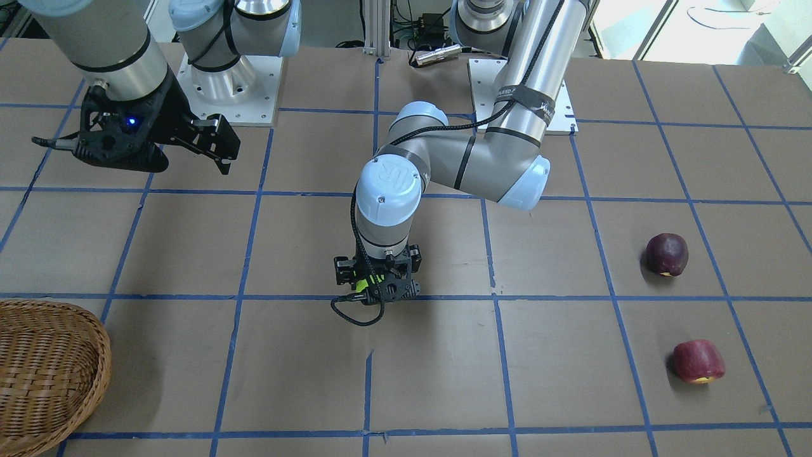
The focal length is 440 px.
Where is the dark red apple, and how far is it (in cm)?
(668, 256), 85.9 cm
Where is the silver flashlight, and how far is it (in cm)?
(443, 52), 119.2 cm
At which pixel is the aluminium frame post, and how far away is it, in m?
(377, 35), 1.145 m
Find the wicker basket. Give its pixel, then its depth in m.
(55, 357), 0.751 m
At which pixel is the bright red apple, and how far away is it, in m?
(696, 362), 0.755 m
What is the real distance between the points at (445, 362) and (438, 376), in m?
0.029
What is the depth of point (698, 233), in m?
0.956
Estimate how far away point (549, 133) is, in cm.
108.5
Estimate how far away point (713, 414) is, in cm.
77.1
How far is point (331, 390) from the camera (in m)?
0.766
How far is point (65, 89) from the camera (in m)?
1.092
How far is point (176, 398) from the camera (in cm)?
74.5
